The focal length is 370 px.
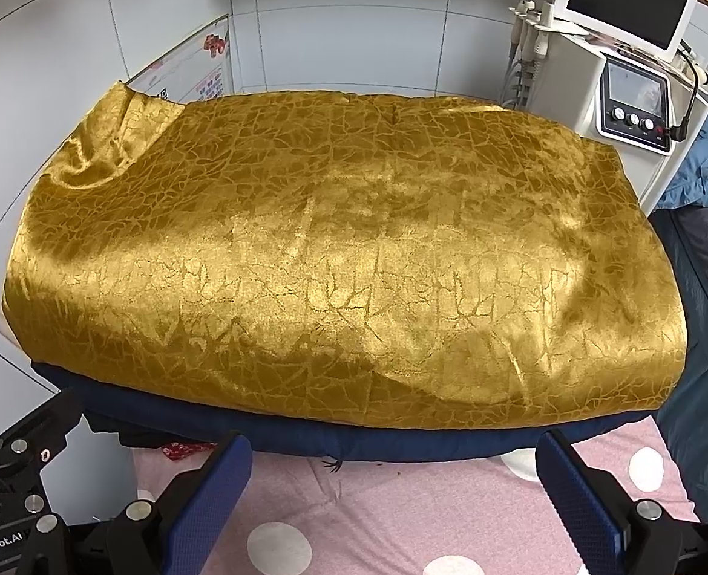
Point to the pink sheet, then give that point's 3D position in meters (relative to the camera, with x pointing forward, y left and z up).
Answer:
[394, 571], at (0.319, -0.037, -0.310)

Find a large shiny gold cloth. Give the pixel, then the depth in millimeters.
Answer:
[345,275], 193 millimeters

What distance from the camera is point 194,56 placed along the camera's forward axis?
2.604 ft

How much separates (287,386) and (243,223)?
92 millimetres

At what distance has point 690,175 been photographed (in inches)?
27.03

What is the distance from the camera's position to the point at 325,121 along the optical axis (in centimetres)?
25.4

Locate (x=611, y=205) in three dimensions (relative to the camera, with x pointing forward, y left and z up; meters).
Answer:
(0.248, -0.208, 0.074)

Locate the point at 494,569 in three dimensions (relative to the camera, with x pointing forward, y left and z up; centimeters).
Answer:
(31.1, -15.5, -32.0)

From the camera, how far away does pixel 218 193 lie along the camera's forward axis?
211 mm

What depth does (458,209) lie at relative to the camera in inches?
8.34

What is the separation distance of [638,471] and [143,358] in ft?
1.90

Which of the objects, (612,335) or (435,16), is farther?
(435,16)

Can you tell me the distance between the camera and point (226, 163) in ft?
0.75

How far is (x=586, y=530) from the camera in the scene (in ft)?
0.21

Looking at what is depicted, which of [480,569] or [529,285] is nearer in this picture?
[529,285]

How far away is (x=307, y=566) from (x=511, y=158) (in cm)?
44.4

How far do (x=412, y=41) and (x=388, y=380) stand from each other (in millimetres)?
1175

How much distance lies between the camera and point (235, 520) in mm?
354

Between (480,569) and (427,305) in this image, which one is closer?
(427,305)

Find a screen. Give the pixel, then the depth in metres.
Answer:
(638,89), 0.536 metres
